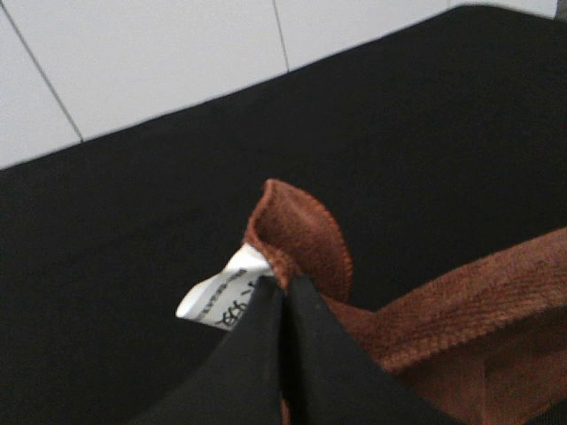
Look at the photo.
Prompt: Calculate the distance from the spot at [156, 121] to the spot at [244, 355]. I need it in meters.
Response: 0.731 meters.

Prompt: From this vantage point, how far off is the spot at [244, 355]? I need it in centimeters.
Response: 7.9 centimeters.

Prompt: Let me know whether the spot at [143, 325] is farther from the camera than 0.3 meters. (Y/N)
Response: Y.

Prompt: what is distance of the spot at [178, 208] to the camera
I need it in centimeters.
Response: 55.1 centimeters.

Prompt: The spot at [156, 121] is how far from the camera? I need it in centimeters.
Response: 76.1 centimeters.

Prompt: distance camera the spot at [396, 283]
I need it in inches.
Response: 15.7 inches.

